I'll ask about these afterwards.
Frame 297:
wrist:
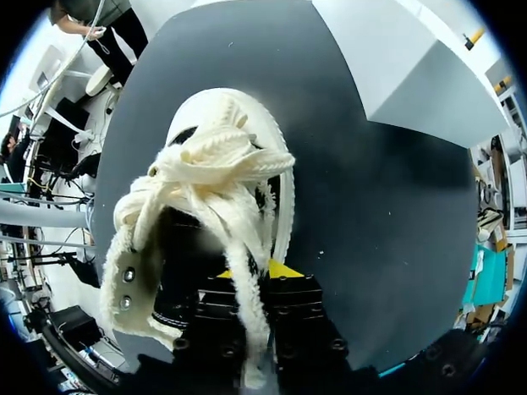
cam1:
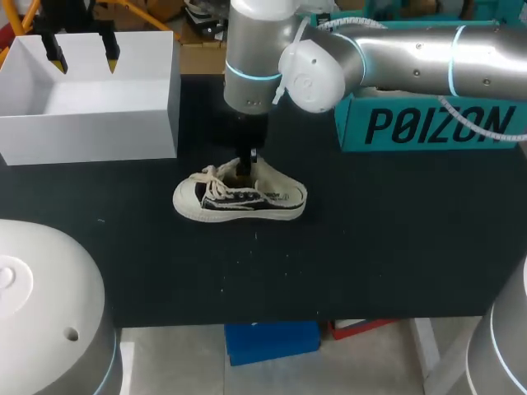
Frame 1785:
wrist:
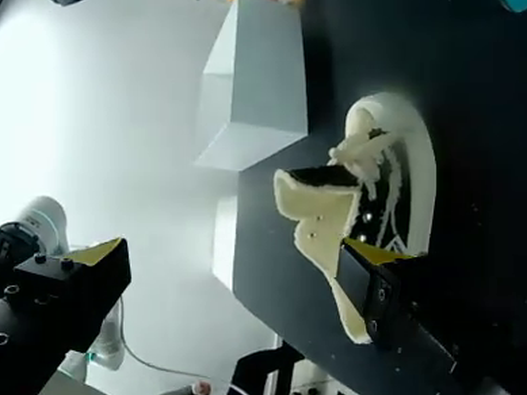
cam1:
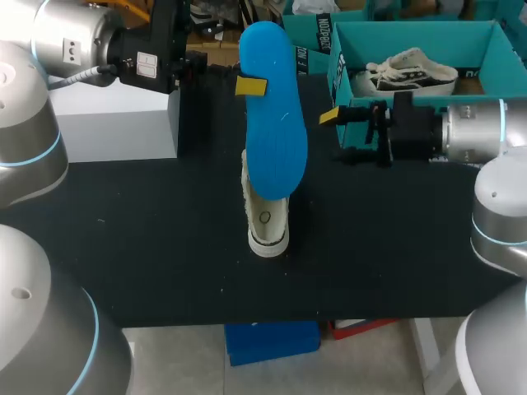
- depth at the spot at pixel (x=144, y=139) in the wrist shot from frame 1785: 60.9 in
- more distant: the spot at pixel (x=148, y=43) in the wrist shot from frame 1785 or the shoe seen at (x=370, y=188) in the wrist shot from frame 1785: the spot at pixel (x=148, y=43) in the wrist shot from frame 1785
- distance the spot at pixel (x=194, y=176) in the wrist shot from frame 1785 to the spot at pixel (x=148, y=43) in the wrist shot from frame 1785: 36.9 in
